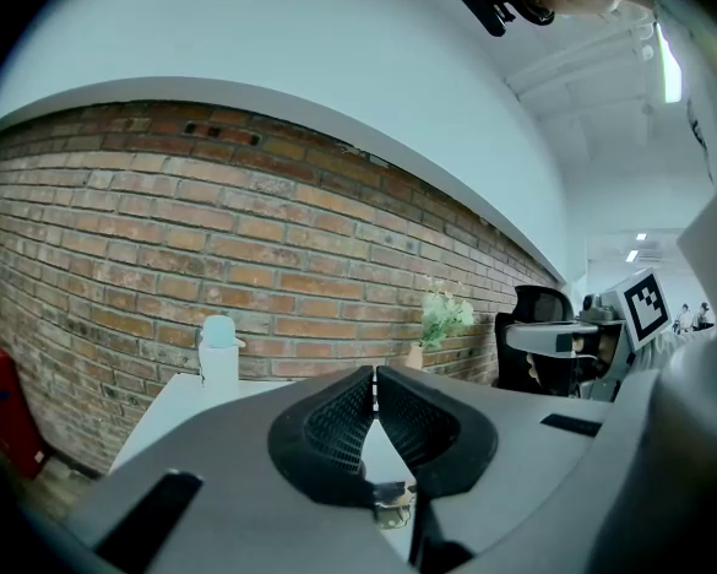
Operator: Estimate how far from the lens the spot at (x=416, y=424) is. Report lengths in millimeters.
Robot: 67
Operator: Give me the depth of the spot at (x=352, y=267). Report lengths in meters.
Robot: 0.518
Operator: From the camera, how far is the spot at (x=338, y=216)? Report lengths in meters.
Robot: 0.488
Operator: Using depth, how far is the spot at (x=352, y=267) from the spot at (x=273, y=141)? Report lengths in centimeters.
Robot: 41.2
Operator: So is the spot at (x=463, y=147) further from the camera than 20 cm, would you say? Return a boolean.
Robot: true
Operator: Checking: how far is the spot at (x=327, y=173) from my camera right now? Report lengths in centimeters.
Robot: 46.1
